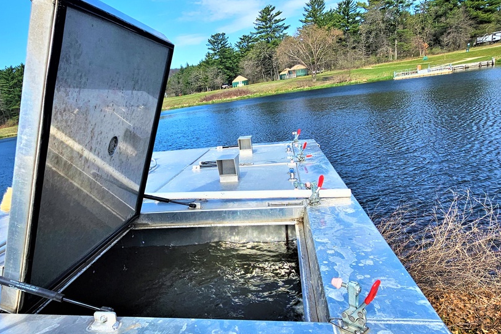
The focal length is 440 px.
**Question:** I want to know how far the open metal lid at x=79, y=134 is from the camera. I need it in cm. Use a full sentence.
**Answer:** In this image, the depth of the open metal lid at x=79, y=134 is roughly 121 cm.

